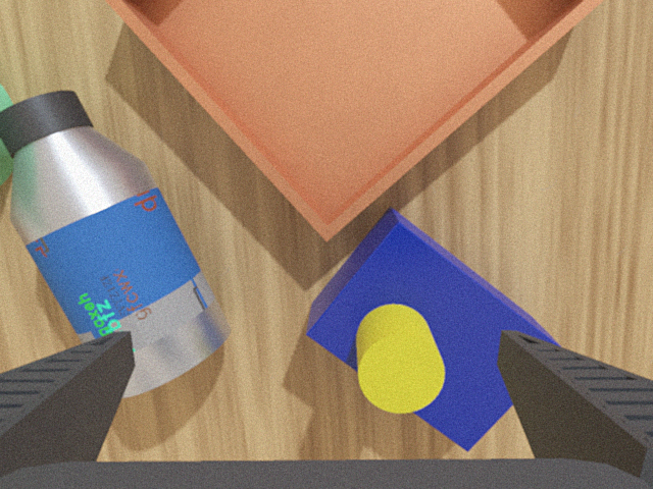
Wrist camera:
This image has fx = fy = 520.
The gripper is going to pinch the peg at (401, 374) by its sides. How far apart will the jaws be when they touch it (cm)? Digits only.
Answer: 2.7
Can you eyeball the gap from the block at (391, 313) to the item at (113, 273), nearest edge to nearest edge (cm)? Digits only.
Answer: 3.1
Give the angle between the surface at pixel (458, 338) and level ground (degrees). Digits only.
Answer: 0
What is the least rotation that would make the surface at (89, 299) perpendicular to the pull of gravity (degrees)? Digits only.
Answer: 7
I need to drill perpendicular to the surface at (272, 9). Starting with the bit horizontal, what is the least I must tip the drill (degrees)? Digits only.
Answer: 90
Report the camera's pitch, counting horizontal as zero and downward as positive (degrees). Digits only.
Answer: 77
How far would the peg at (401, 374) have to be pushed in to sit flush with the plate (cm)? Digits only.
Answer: 2.8
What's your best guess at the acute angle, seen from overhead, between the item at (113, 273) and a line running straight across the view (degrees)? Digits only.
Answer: 66
